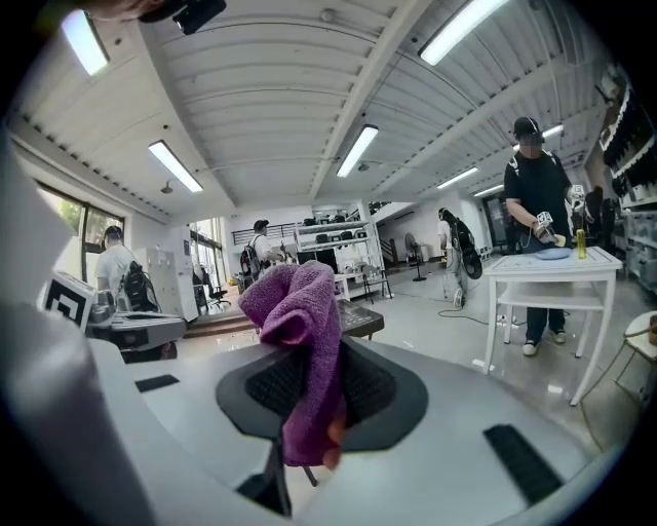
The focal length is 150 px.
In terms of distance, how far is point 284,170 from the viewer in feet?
8.950

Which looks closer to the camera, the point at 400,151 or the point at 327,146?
the point at 327,146

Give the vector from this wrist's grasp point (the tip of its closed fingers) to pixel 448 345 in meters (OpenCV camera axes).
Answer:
(1.191, 0.797, 1.093)

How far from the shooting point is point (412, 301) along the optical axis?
270.8 cm

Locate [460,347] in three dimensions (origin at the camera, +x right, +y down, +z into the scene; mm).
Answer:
(1250, 833, 1092)

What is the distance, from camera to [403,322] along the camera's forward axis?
2.005 metres

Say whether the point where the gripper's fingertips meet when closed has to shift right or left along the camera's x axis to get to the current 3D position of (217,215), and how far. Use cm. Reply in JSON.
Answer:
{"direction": "left", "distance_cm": 273.8}

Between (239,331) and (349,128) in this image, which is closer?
(349,128)

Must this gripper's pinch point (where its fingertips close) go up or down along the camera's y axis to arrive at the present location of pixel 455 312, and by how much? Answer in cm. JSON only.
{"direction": "down", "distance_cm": 69.2}

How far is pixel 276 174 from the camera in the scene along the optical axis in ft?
9.133

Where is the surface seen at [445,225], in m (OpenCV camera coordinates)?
(1.777, -0.526, 2.022)

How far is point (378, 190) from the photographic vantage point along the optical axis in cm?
418.7

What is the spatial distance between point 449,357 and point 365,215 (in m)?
3.831

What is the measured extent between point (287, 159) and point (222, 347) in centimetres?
335.2

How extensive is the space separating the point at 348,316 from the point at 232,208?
3.838 metres

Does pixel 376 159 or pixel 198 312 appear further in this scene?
pixel 198 312

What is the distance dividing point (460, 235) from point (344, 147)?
2.368m

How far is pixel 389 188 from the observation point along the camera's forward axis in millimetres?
4197

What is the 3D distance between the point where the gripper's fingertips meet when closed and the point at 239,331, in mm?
3386

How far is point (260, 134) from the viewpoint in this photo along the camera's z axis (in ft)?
5.612

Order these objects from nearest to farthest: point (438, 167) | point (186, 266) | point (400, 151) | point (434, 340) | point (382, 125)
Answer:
point (434, 340), point (382, 125), point (400, 151), point (438, 167), point (186, 266)

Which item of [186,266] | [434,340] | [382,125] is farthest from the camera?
[186,266]

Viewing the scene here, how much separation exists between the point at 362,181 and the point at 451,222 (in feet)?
8.122

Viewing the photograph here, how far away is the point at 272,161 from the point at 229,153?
28.54 inches

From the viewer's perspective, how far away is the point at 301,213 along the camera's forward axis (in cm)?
476.7

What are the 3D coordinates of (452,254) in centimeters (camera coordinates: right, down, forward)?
(193.0, -8.8, 205.4)

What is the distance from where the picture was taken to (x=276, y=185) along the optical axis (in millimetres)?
3216
